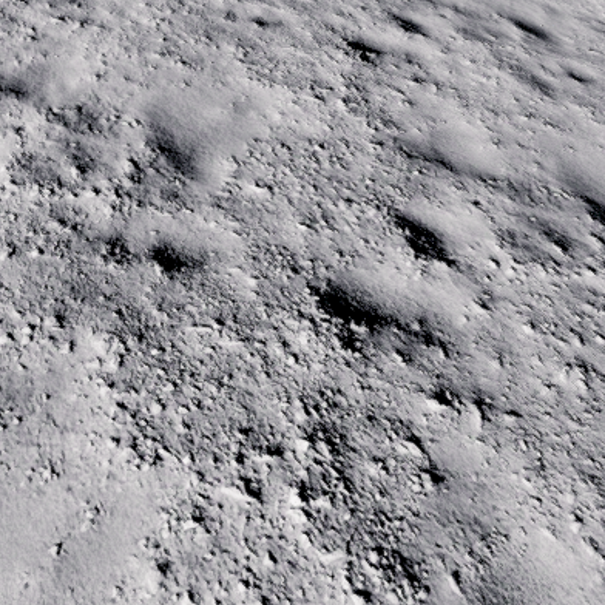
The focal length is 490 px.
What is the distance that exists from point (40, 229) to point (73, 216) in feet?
0.81

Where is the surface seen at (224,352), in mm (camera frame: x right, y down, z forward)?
(-492, 318, 3172)

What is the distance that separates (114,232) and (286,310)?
4.84ft

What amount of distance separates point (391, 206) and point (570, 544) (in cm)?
280

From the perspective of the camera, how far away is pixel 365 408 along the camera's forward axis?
118 inches

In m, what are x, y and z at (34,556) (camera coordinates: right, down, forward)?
(-1.24, 1.18, 2.35)

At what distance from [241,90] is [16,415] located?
3870 mm

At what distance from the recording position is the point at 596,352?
3.48m

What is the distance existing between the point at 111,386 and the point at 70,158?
2.33 metres

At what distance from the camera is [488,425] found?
3006 mm

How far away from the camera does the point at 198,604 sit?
7.48 ft

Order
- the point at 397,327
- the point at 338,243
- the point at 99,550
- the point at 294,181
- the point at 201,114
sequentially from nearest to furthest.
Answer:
the point at 99,550, the point at 397,327, the point at 338,243, the point at 294,181, the point at 201,114

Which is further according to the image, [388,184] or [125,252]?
[388,184]

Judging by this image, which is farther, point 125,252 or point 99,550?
point 125,252

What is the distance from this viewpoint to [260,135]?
4.74m

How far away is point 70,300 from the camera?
10.9ft

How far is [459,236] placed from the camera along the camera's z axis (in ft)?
13.6

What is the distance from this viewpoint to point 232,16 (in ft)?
20.5

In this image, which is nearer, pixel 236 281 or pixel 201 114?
pixel 236 281

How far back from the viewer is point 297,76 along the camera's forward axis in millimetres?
5502

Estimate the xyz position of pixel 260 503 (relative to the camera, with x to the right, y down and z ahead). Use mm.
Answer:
(-216, 1046, 2589)

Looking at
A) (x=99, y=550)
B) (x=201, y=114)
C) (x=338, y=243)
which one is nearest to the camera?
(x=99, y=550)

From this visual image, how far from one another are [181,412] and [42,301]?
4.16 ft
